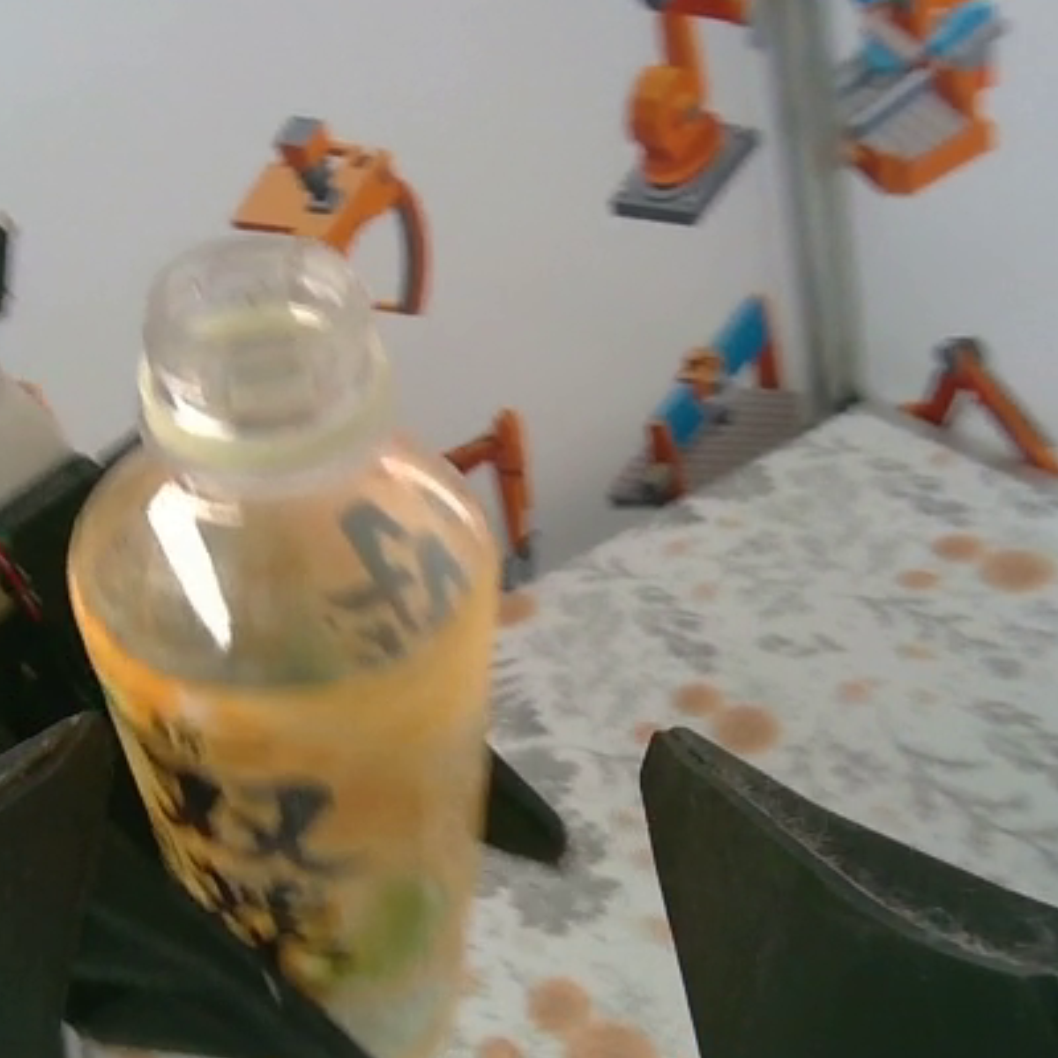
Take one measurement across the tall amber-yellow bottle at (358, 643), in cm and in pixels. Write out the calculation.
Real size: about 5.8 cm
Endpoints: (120, 731), (498, 592)
Apparent size = sqrt((498 - 120)^2 + (731 - 592)^2) = 403 px
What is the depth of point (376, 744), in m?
0.14
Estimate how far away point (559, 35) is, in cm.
67.9
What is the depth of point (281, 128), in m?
0.65
